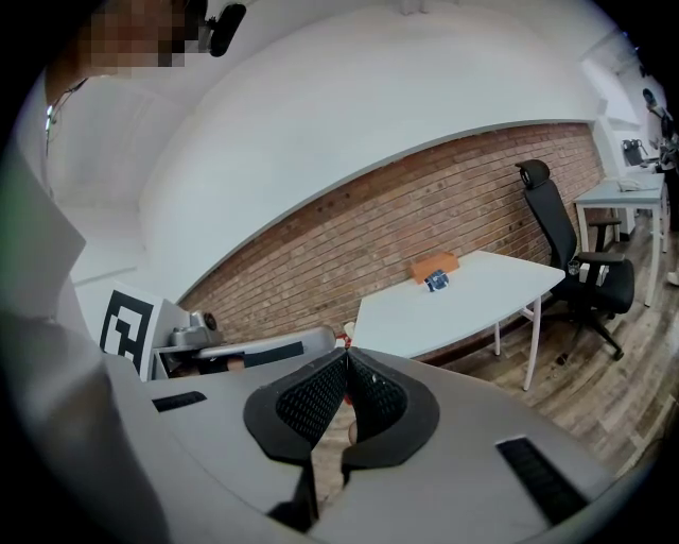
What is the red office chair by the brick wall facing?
The office chair is black, not red.
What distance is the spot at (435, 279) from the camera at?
636 mm or so.
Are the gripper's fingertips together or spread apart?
Together at the tips
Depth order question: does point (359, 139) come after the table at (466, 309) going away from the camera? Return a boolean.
true
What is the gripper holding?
The gripper doesn't appear to be holding anything.
